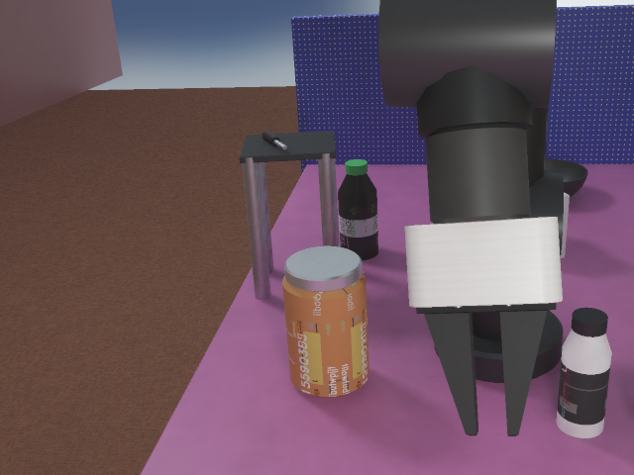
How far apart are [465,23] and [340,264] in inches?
12.50

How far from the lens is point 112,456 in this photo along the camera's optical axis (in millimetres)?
1870

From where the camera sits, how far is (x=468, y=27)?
0.505 m

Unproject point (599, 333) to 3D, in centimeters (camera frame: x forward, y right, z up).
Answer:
(68.1, 24.7, -8.4)

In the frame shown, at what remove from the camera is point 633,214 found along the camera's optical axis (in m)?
1.184

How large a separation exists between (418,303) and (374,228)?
54.1 cm

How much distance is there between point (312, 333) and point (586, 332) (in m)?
0.254

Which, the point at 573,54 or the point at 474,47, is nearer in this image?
the point at 474,47

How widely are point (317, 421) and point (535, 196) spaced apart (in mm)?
303

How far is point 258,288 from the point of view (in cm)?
99.5

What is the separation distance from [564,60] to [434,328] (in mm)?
930

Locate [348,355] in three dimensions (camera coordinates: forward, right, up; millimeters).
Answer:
(776, 31, -118)

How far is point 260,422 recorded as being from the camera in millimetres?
768

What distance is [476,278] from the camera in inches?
20.90

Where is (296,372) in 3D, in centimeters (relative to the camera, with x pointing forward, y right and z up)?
(79.7, -2.1, -13.8)

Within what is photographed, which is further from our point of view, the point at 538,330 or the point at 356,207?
the point at 356,207

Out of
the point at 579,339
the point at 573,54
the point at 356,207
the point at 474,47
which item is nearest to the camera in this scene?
the point at 474,47

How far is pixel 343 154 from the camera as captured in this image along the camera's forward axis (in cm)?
147.0

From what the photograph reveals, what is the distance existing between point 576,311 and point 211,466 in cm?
35.8

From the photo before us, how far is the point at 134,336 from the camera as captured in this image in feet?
7.817

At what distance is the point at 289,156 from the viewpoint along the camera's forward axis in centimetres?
92.4

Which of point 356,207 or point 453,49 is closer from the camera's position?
point 453,49

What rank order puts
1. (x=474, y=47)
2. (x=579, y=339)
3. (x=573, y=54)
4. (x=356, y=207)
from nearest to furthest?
(x=474, y=47), (x=579, y=339), (x=356, y=207), (x=573, y=54)
